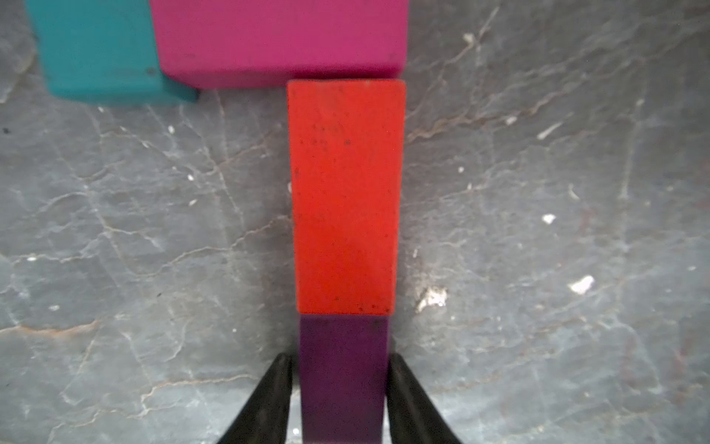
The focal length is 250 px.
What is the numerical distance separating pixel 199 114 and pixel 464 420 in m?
0.145

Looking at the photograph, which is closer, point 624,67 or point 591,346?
point 624,67

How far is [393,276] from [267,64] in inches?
2.38

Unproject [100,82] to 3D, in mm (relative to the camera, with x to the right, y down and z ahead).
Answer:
(-61, -33, 62)

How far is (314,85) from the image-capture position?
61 millimetres

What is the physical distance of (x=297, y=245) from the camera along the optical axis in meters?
0.069

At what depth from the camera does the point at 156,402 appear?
103 mm

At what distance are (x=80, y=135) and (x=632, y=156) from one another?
17.4 cm

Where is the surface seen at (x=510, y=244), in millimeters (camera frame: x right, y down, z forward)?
(56, 7, 84)

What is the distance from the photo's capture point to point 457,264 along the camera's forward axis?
86 millimetres

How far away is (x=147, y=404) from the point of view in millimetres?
103

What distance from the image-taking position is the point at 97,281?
9.1cm

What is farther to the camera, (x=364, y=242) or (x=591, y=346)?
(x=591, y=346)

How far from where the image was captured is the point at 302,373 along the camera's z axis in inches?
3.16

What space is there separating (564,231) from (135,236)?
0.146m

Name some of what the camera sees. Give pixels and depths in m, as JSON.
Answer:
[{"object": "long purple block", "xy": [344, 376], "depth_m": 0.080}, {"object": "long red block", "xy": [344, 196], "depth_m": 0.066}]

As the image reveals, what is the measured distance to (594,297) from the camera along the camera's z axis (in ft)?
0.290
